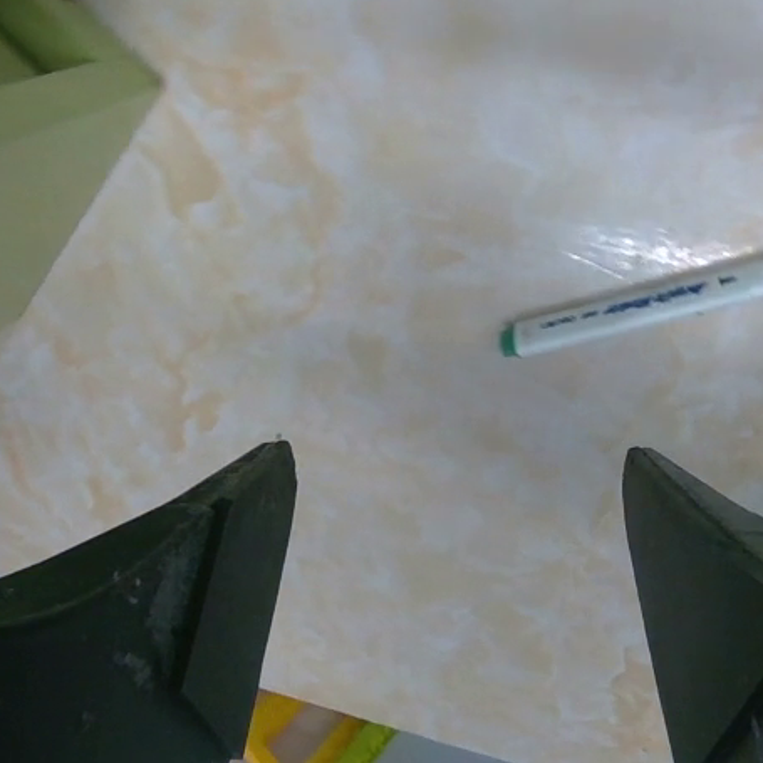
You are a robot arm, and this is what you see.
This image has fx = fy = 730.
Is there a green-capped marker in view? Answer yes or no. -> yes
